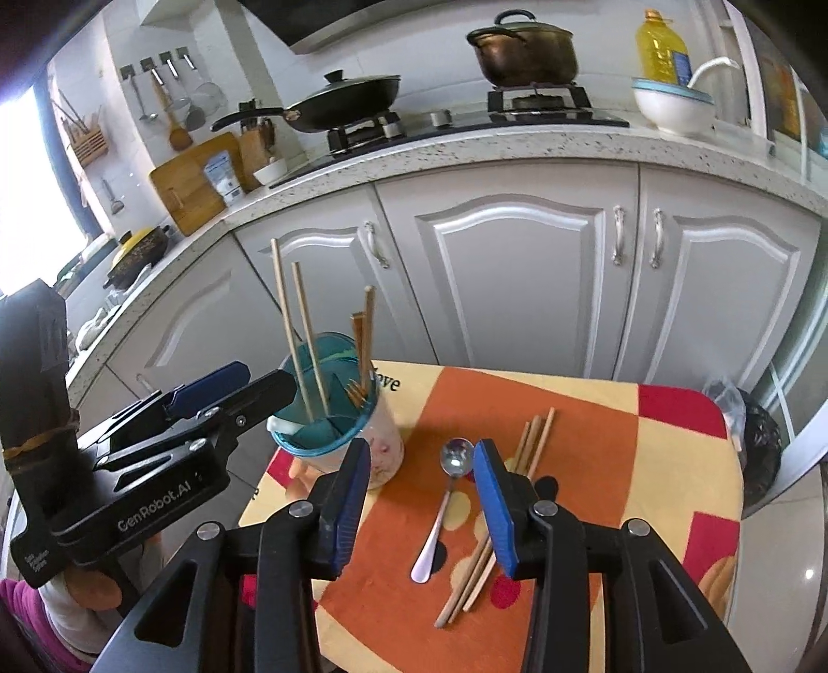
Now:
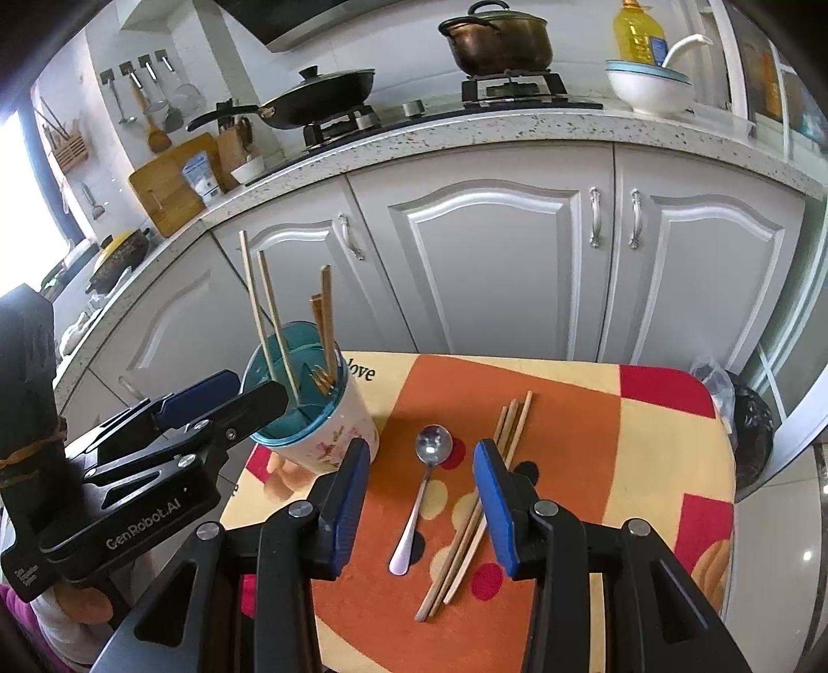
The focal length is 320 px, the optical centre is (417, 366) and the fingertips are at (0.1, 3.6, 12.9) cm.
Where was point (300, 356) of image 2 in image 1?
[329, 366]
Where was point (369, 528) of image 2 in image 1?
[390, 537]
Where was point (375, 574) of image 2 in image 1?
[396, 582]
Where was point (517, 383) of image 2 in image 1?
[540, 399]
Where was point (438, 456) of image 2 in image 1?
[463, 469]
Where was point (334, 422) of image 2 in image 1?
[365, 434]
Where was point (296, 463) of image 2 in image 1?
[321, 470]
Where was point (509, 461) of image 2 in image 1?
[531, 475]
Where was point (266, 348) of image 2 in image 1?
[295, 357]
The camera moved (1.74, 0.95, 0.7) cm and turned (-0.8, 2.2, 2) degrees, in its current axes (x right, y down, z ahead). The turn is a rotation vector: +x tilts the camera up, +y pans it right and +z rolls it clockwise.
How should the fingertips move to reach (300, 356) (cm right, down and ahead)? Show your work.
Match in image 1: (329, 366)
Lens distortion: too large to triangulate
Depth ≈ 32.7 cm
Right of the camera ≈ -12.5 cm
Down from the camera ≈ -1.1 cm
From the fingertips = (right, down, depth) - fingertips = (-12.5, -1.1, 32.7) - (0.1, 3.6, 12.9) = (-12.6, -4.7, 19.8) cm
Between the fingers? no
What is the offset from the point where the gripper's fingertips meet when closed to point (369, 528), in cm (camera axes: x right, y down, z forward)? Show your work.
Match in image 1: (390, 537)
Lens distortion: too large to triangulate
Depth ≈ 29.5 cm
Right of the camera ≈ -4.9 cm
Down from the camera ≈ 16.5 cm
From the fingertips = (right, down, depth) - fingertips = (-4.9, 16.5, 29.5) - (0.1, 3.6, 12.9) = (-5.0, 12.9, 16.6) cm
Between the fingers? no
